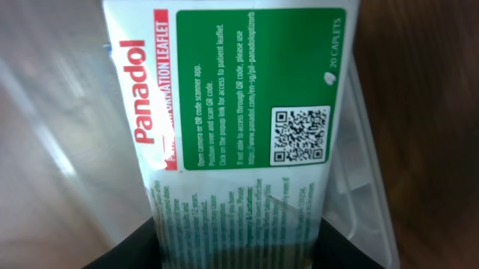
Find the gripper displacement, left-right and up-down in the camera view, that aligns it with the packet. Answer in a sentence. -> The end effector points straight at the packet after shifting 0.1 centimetres to the left and 6.2 centimetres up.
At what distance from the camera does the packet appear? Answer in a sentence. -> From the look of it, the packet is 5.6 centimetres from the camera.
